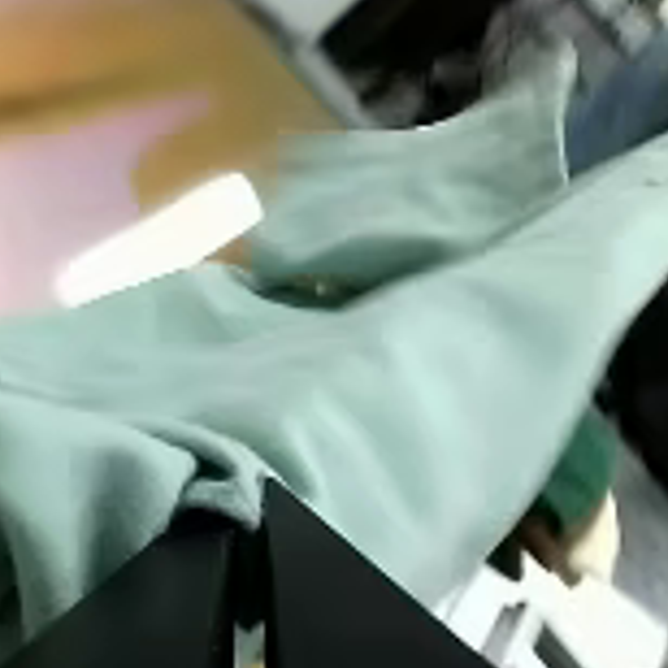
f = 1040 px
**What's the z-distance of the point at (x=613, y=566) from the camera, in cm? Digits only.**
110.8

**I want to know how far the point at (x=236, y=58) is from the camera. Use cm. Digits only.**
106.3

**the depth at the point at (x=167, y=32), in cm? Digits only.**
100.1

**What's the distance from my viewpoint to the point at (x=171, y=36), in cm? Digits only.**
100.3

**How far back from the lens is the point at (x=153, y=175), in cm? Digits only.**
88.7

**Checking: how far is the point at (x=32, y=153) from my camera right now, in cm? Digits only.**
80.4

**Length of the straight line joining the point at (x=171, y=36) and the point at (x=236, y=58), in cm? Digits only.**
8.3

**For this image, determine the depth of the point at (x=518, y=570). Use cm. Digits only.**
98.7

